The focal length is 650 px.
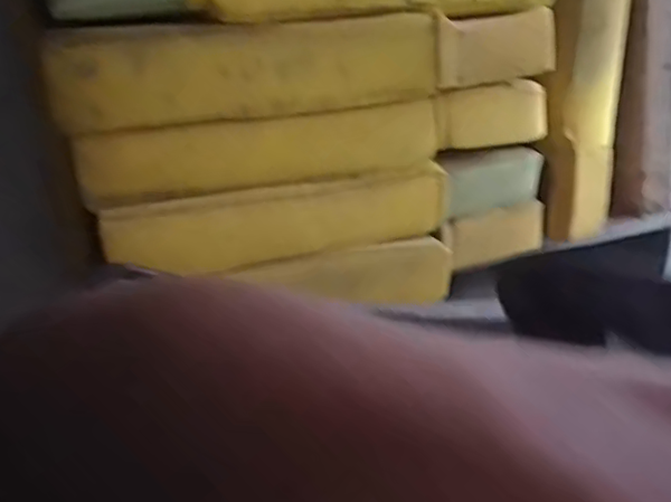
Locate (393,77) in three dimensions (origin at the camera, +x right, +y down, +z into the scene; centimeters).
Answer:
(8.9, -26.5, 100.3)

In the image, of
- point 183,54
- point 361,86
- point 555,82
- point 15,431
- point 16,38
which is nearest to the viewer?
point 15,431

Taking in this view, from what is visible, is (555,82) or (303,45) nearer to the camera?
(303,45)

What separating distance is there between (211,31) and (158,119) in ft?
0.465

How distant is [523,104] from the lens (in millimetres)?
1074

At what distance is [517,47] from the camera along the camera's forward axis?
3.409ft

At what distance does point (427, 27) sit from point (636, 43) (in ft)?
1.373

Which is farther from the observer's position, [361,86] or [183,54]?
[361,86]

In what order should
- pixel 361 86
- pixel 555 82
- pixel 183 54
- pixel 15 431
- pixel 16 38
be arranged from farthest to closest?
pixel 555 82, pixel 361 86, pixel 183 54, pixel 16 38, pixel 15 431

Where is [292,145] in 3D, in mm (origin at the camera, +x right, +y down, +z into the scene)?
(-65, -159, 1001)

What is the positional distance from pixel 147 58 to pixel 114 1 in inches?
3.14

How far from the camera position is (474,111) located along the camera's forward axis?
3.466ft

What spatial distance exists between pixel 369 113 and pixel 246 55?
209mm

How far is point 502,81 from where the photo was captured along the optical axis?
105.1 cm

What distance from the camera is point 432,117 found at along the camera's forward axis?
41.04 inches

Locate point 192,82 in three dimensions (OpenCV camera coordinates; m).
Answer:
(-0.195, -0.232, 0.914)

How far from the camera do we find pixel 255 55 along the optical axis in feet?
3.023

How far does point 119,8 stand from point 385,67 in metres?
0.379

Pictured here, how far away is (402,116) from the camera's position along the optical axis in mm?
1028

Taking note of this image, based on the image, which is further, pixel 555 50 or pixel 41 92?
pixel 555 50

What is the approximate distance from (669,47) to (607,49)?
0.390 feet

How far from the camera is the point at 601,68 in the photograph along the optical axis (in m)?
1.126

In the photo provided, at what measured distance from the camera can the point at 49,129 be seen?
916mm
